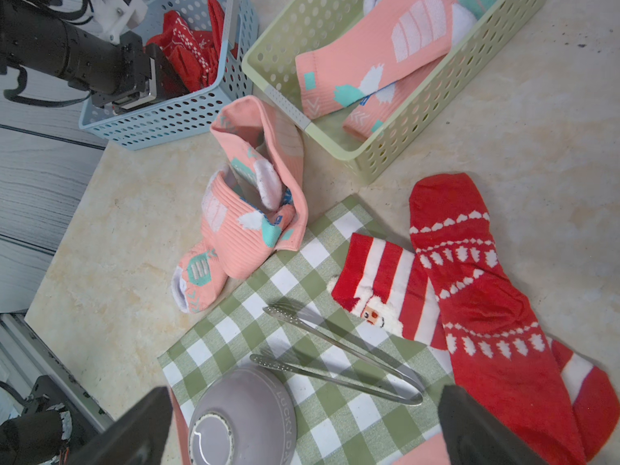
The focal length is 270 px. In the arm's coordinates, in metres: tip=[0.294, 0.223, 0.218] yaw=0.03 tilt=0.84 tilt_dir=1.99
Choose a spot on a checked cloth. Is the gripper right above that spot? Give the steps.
Checked cloth: at (303, 271)
Spot straight below the gripper: (385, 350)
Gap right in the picture: about -0.084 m
Gap up in the picture: about 0.076 m
Picture right, in the arm's axes = (cos(yaw), sin(yaw)) = (cos(0.03), sin(0.03)) = (1.000, 0.030)
Picture up, in the arm's axes = (-sin(yaw), cos(yaw)) = (-0.030, 1.000)
Move = gap right * picture right + gap up * picture up = -0.084 * (1.000, 0.030) + 0.076 * (-0.030, 1.000) = (-0.086, 0.073) m
Goal = tip + move = (0.294, 0.223) + (-0.086, 0.073) = (0.208, 0.296) m
Length of the move = sqrt((-0.086)^2 + 0.073^2) = 0.113 m
Lined up (within 0.02 m)? 0.113 >= 0.02, so no
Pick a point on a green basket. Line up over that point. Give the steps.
Green basket: at (369, 159)
Spot straight below the gripper: (385, 350)
Gap right in the picture: about 0.002 m
Gap up in the picture: about 0.171 m
Picture right, in the arm's axes = (cos(yaw), sin(yaw)) = (cos(0.03), sin(0.03)) = (1.000, 0.030)
Picture up, in the arm's axes = (-sin(yaw), cos(yaw)) = (-0.030, 1.000)
Move = gap right * picture right + gap up * picture up = 0.002 * (1.000, 0.030) + 0.171 * (-0.030, 1.000) = (-0.003, 0.171) m
Goal = tip + move = (0.294, 0.223) + (-0.003, 0.171) = (0.291, 0.394) m
Length of the move = sqrt((-0.003)^2 + 0.171^2) = 0.171 m
Lined up to begin with (within 0.02 m)? 0.171 >= 0.02, so no
